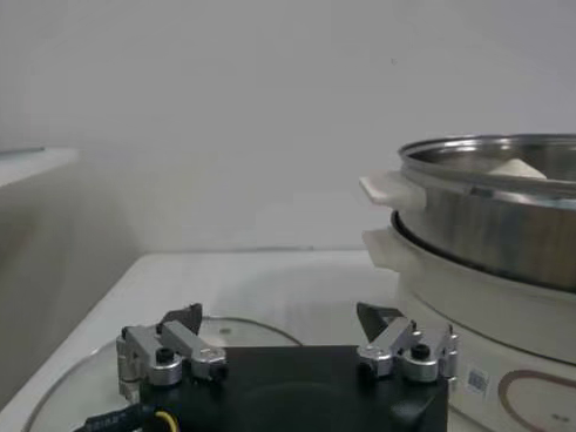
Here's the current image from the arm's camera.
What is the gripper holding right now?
The gripper isn't holding anything; its jaws are open and empty.
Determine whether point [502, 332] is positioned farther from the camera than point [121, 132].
No.
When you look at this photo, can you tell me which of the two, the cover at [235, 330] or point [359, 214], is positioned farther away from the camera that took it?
point [359, 214]
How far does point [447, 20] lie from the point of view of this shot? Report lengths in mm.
610
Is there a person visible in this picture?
No, there is no person in view.
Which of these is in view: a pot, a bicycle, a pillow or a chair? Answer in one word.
Pot
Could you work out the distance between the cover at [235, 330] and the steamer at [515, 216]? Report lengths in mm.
327
